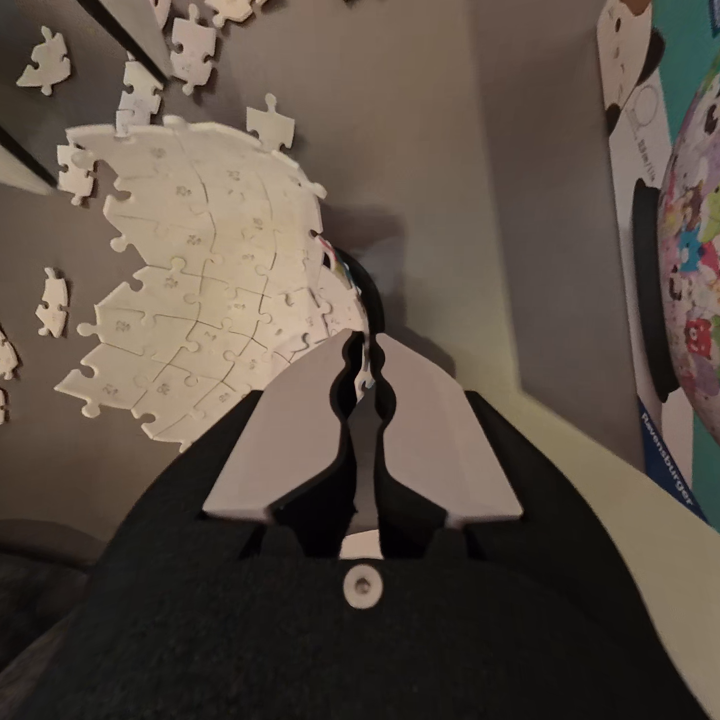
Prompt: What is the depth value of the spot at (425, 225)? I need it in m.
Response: 0.157

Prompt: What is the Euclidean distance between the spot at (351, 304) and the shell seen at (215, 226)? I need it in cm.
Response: 7.1

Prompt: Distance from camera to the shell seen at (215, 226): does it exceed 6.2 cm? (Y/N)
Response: Y

